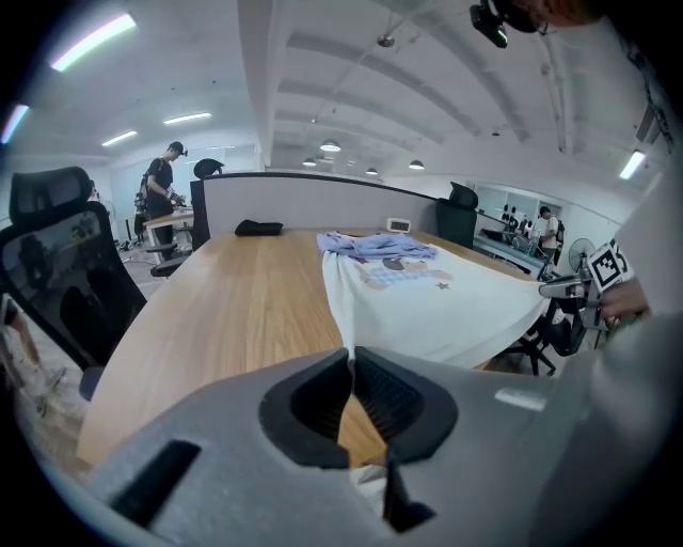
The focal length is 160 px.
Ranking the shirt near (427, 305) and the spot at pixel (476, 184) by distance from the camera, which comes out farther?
The spot at pixel (476, 184).

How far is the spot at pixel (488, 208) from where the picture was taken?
Approx. 4592 millimeters.

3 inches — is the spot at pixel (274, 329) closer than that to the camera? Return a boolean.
False

